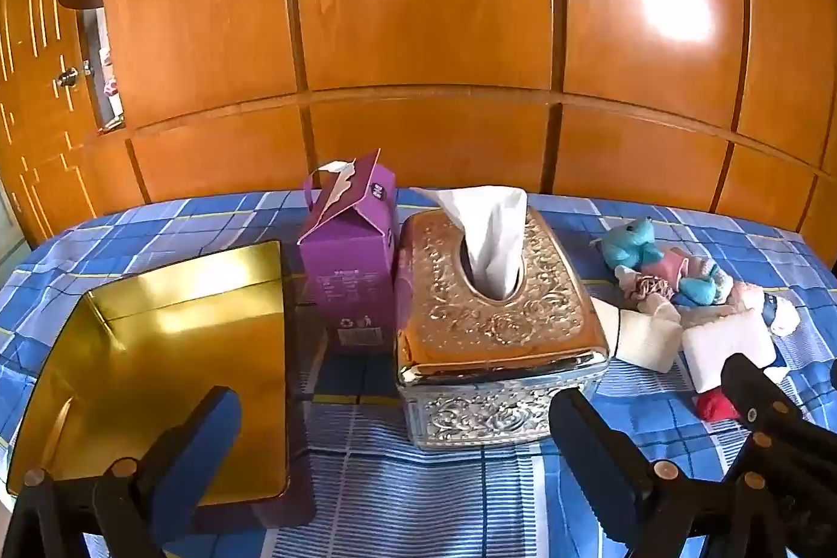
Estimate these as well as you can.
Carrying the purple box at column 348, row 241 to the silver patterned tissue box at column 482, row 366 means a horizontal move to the right in the frame.
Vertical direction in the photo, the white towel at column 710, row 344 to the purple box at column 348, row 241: up.
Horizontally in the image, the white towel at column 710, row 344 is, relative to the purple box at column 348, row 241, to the right.
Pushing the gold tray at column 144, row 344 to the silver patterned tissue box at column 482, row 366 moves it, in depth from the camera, closer
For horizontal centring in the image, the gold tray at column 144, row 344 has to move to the right.
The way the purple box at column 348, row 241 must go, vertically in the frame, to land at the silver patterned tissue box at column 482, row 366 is down.
